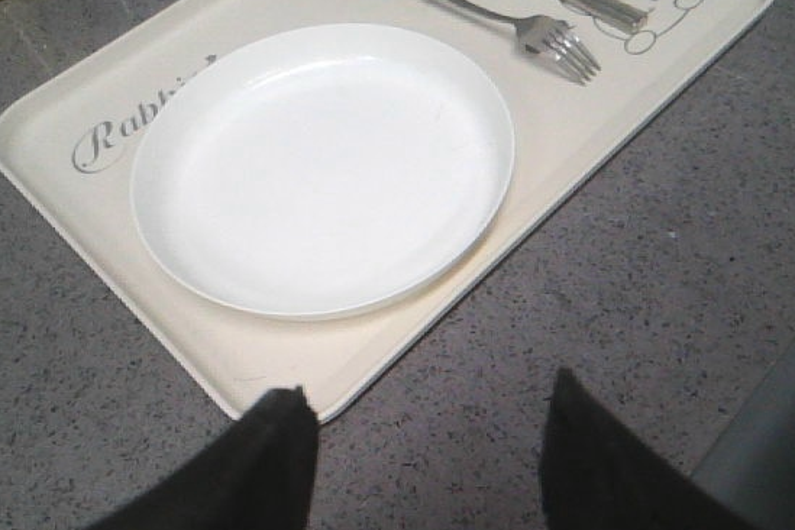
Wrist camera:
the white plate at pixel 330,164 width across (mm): 181
